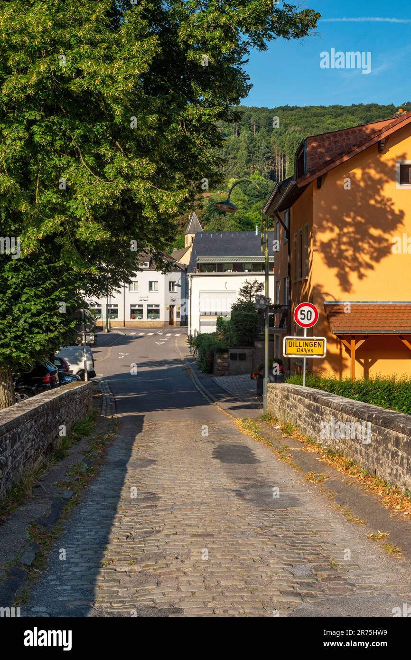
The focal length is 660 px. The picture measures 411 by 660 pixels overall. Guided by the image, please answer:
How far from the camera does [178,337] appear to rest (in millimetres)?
73250

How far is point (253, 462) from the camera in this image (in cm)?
1285

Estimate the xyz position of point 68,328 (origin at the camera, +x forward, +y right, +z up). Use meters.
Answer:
(15.76, -3.25, 0.04)

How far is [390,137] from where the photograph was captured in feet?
75.3

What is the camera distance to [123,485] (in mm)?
10547

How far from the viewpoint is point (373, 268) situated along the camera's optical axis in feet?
76.5

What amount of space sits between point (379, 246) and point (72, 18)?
13.0 meters

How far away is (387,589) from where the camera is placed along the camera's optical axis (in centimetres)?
582

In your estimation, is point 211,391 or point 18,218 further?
point 211,391

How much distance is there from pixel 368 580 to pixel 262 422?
42.8 ft

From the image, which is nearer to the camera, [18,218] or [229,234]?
[18,218]

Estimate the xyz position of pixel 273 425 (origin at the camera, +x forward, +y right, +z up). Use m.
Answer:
(18.02, 1.85, -2.58)

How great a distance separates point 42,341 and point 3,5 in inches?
287

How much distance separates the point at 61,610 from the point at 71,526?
2689mm

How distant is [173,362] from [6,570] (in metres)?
44.0

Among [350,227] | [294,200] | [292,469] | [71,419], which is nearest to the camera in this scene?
[292,469]

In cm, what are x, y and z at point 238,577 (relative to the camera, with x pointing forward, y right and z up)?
(604, 30, -225)

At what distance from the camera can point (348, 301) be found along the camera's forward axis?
76.4ft

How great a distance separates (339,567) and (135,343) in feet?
200

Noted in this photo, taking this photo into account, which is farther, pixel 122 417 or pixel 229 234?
pixel 229 234

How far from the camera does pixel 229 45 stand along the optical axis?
53.6 feet

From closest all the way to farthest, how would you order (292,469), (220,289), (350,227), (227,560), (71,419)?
(227,560)
(292,469)
(71,419)
(350,227)
(220,289)

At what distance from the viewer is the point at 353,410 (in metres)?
10.5
